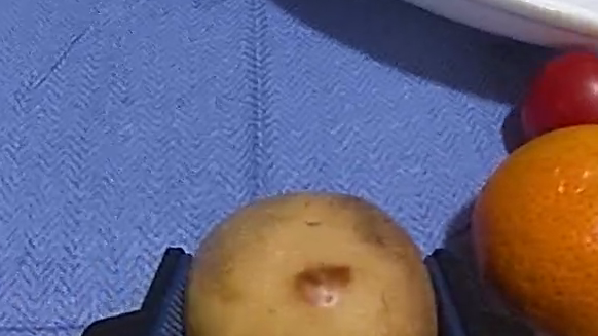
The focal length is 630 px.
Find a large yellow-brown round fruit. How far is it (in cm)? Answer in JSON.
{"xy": [306, 299], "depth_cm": 9.2}
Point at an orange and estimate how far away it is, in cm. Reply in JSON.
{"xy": [581, 225], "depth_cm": 10.4}
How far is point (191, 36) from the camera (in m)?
0.174
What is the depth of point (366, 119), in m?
0.161
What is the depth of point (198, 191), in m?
0.143
